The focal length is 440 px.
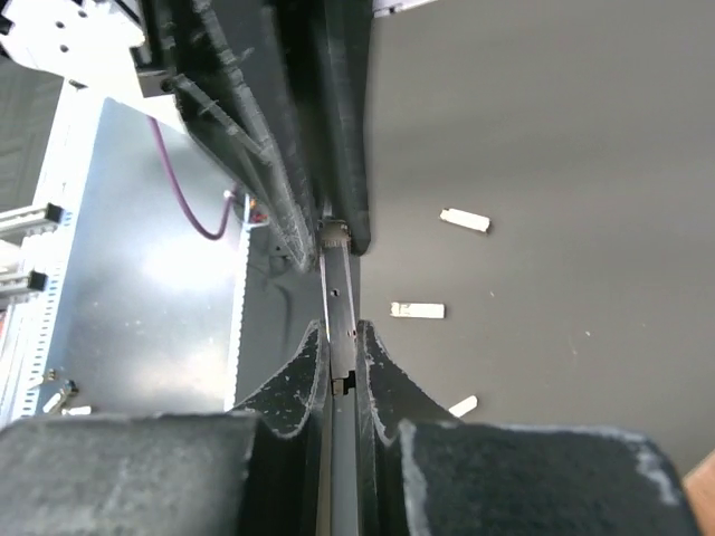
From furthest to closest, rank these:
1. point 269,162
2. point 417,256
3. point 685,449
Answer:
point 417,256 > point 685,449 > point 269,162

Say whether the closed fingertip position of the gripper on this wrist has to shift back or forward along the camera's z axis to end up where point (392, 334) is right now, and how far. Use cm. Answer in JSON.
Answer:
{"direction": "forward", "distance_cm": 32.0}

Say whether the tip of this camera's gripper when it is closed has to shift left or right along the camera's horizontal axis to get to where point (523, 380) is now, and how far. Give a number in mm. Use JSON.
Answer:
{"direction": "right", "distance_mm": 159}

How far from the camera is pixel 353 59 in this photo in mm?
133

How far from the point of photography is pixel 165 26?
0.460 ft

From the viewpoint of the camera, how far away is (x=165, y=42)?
0.480 ft

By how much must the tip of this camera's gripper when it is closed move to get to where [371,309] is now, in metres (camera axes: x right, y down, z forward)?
(0.019, 0.022, 0.338)

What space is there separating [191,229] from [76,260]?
22.8 cm

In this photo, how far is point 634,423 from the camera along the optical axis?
1.198 feet

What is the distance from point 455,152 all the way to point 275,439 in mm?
501

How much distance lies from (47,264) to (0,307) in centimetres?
12.9

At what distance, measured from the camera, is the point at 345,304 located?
13.2 cm

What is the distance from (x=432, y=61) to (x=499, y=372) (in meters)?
0.386

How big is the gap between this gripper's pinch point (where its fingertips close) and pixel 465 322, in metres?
0.316

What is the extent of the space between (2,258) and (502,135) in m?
0.832

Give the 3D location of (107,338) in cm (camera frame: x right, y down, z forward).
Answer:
(-35.6, 9.6, 61.9)

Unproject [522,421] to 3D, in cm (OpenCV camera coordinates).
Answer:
(15.1, 13.7, 39.9)

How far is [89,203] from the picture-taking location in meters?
0.722

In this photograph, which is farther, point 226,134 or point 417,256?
point 417,256

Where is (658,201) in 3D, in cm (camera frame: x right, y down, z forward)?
(28.2, -6.6, 40.5)

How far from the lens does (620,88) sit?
0.448 m

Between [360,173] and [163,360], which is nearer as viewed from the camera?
[360,173]

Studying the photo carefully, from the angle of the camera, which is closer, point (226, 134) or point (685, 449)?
point (226, 134)

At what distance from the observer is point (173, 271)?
60.9 cm

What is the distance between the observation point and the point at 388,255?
1.631 ft

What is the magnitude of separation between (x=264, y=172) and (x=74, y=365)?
0.629 m

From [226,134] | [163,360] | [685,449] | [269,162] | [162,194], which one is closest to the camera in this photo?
[269,162]
